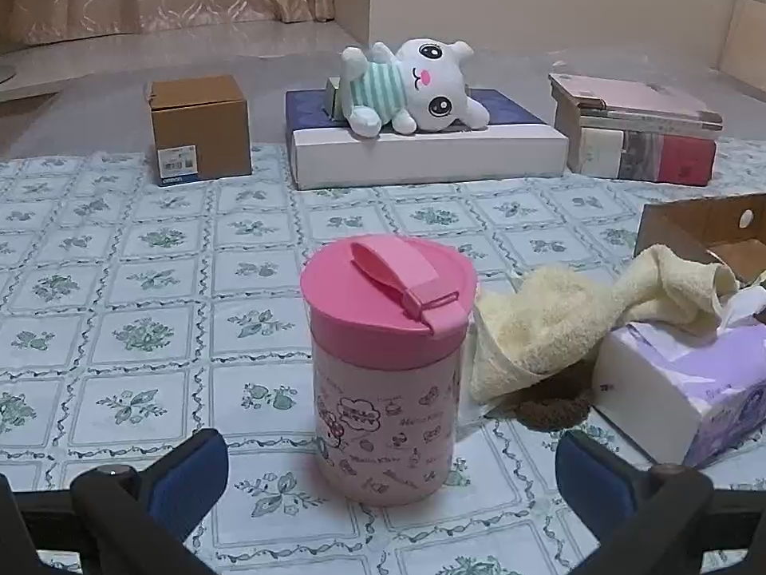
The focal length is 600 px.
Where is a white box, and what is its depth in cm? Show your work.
Location: (326, 156)
Endpoints: (427, 133), (429, 182)
Apparent size = √((429 - 427)² + (182 - 133)²) = 49 px
Real size ≈ 6.0 cm
Distance from the camera = focal length × real size / apparent size = 600 × 6.0 / 49 = 73.5 cm
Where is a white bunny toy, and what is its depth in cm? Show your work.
Location: (415, 88)
Endpoints: (340, 93), (465, 82)
Apparent size = √((465 - 340)² + (93 - 82)²) = 125 px
Real size ≈ 15.4 cm
Distance from the camera = focal length × real size / apparent size = 600 × 15.4 / 125 = 73.9 cm
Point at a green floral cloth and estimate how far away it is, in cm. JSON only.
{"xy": [73, 315], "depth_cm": 46.2}
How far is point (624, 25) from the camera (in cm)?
157.1
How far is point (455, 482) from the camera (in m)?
0.352
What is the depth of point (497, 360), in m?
0.390
